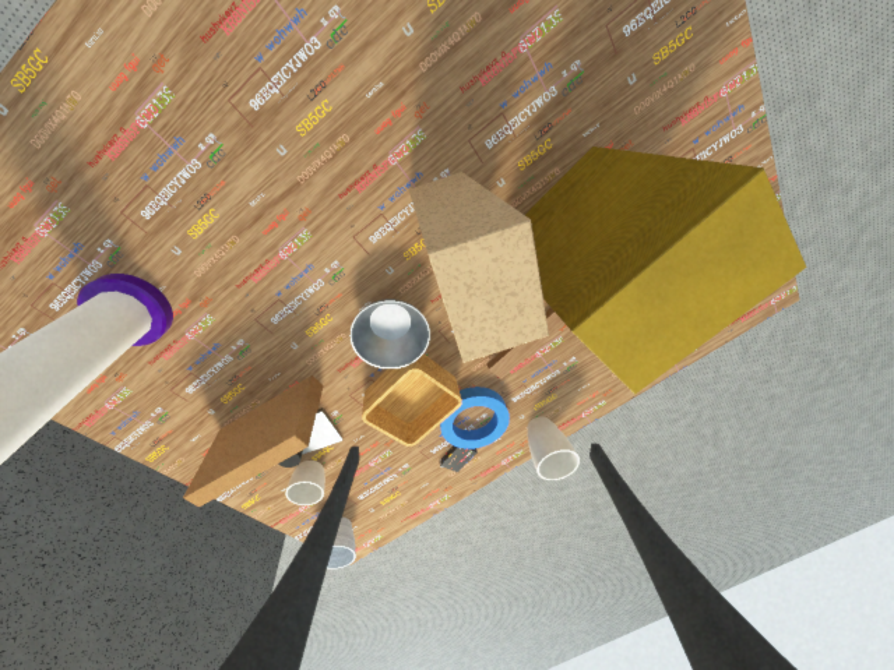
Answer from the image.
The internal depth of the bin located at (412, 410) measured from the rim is 1.8 inches.
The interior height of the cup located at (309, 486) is 1.7 inches.
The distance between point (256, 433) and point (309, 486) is 7.6 inches.
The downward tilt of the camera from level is 59 degrees.
